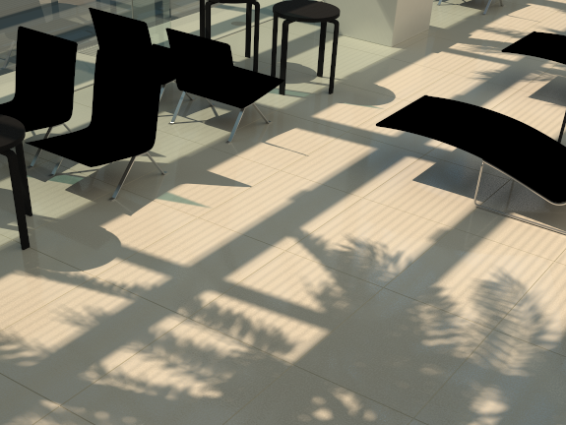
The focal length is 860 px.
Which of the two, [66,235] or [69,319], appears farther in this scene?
[66,235]

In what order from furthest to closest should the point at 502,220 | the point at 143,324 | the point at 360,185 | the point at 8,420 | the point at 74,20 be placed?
1. the point at 74,20
2. the point at 360,185
3. the point at 502,220
4. the point at 143,324
5. the point at 8,420

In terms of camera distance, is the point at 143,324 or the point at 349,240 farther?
the point at 349,240

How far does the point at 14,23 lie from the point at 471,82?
4.82 metres

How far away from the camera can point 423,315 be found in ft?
18.7

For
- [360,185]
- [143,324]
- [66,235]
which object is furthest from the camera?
[360,185]

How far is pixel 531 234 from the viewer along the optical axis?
6812mm

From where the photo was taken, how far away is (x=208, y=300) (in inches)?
226

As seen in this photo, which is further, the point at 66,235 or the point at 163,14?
the point at 163,14

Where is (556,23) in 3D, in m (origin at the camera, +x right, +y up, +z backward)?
(3.64, 2.45, -12.25)

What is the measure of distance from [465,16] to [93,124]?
6530 millimetres

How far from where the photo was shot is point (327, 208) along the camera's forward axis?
7042 mm

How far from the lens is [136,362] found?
508 centimetres

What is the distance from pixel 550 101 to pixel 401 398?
5546mm

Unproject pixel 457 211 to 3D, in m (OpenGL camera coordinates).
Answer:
(1.41, 0.00, -7.11)

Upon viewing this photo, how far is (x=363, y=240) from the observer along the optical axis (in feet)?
21.6

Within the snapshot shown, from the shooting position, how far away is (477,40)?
37.2 feet

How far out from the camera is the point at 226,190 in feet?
23.7

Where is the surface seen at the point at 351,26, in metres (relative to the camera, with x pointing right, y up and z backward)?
(0.83, 2.21, -11.14)

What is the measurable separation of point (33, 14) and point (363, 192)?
3554 mm

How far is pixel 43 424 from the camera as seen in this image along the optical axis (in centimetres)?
453

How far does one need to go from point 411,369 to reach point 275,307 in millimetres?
1047

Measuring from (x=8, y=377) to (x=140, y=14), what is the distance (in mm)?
5446
